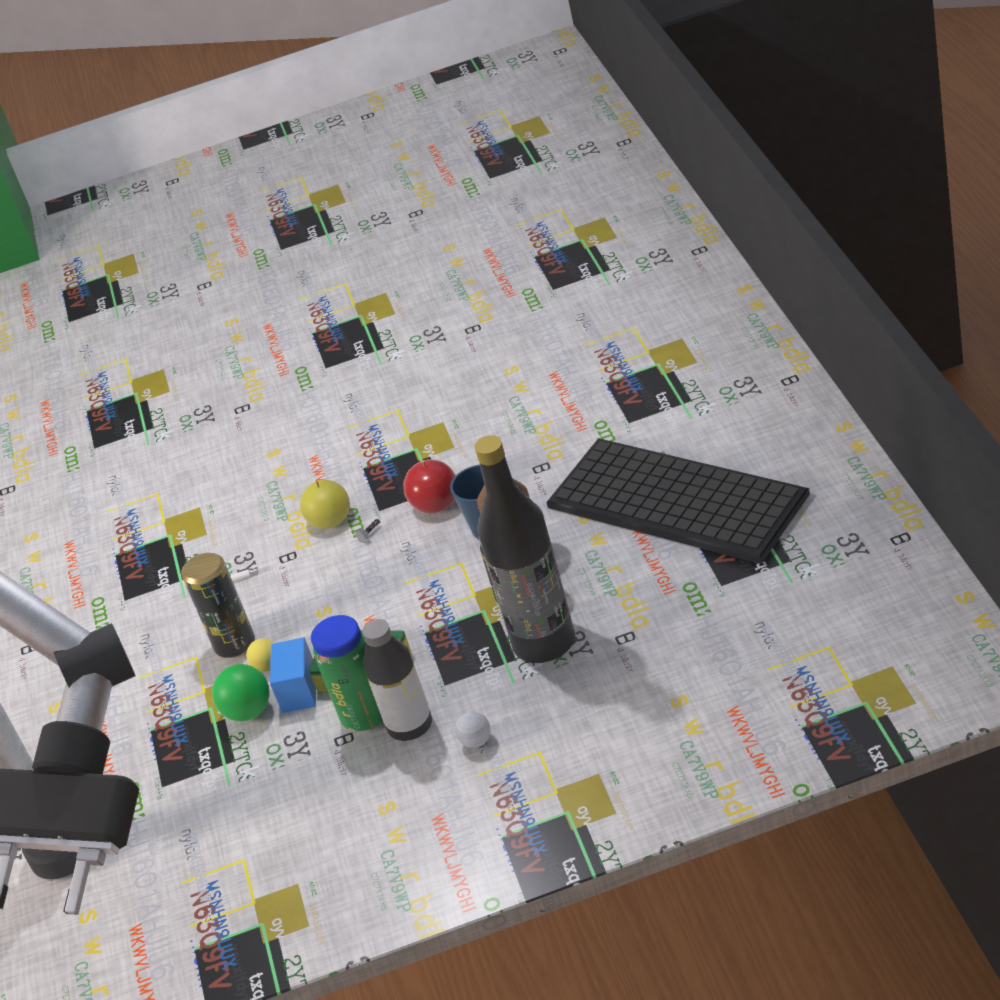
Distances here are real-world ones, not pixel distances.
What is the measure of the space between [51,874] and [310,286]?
1109 millimetres

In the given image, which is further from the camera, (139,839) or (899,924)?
(899,924)

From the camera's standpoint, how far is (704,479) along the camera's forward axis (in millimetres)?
2498

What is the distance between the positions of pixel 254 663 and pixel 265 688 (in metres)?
0.066

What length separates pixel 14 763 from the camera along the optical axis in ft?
7.055

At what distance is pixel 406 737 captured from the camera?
229.3cm

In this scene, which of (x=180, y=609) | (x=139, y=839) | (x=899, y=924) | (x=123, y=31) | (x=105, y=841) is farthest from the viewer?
(x=123, y=31)

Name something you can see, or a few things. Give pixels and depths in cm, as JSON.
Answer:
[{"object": "jar", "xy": [345, 671], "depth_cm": 225.3}]

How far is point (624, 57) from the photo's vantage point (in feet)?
10.415

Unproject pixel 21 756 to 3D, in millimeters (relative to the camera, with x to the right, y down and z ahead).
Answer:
(-509, 273, 2156)

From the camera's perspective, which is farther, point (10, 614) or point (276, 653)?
point (276, 653)

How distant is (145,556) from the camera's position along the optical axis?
2647 millimetres

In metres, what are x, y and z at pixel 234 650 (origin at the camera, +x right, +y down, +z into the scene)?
(-0.321, 0.182, 2.451)

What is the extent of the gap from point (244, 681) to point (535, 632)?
341 mm

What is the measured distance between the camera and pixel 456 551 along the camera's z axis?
252.2 cm

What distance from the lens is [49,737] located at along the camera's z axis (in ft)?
6.041

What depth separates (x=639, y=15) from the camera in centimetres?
299.5

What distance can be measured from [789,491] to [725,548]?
11.5 cm
